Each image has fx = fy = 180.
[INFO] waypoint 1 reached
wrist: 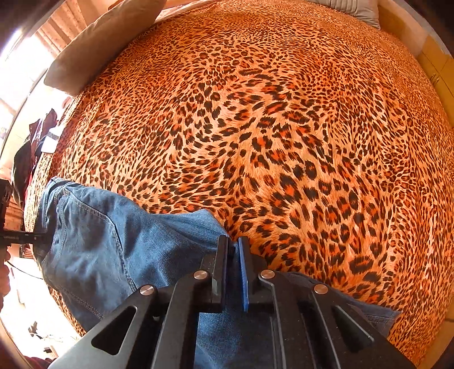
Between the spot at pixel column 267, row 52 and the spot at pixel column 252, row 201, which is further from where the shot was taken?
The spot at pixel column 267, row 52.

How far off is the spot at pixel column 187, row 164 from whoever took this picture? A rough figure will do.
0.19 metres.

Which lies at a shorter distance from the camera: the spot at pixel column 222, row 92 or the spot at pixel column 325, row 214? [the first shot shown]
The spot at pixel column 325, row 214.

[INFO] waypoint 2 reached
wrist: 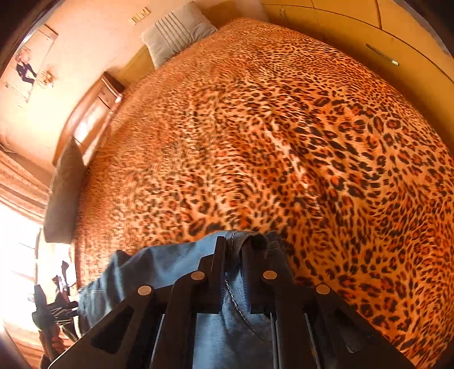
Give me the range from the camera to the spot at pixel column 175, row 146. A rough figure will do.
0.34 metres.

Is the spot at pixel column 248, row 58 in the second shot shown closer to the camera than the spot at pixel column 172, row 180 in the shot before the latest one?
Nope.

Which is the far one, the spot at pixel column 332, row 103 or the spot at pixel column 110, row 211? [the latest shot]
The spot at pixel column 110, row 211.

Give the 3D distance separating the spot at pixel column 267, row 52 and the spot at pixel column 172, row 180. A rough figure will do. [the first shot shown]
0.28 metres.

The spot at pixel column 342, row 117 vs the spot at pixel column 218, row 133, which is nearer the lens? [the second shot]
The spot at pixel column 342, row 117.

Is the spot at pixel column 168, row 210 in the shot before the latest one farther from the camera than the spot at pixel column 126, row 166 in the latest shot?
Nope.

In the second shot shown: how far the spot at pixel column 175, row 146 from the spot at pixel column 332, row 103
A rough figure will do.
0.30 metres.

